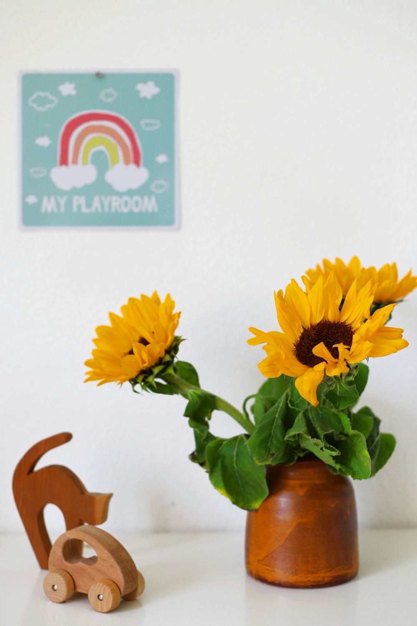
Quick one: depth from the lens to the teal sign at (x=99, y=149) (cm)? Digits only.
99.7

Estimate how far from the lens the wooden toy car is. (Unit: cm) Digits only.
78.2

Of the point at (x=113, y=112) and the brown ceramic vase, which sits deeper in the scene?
point at (x=113, y=112)

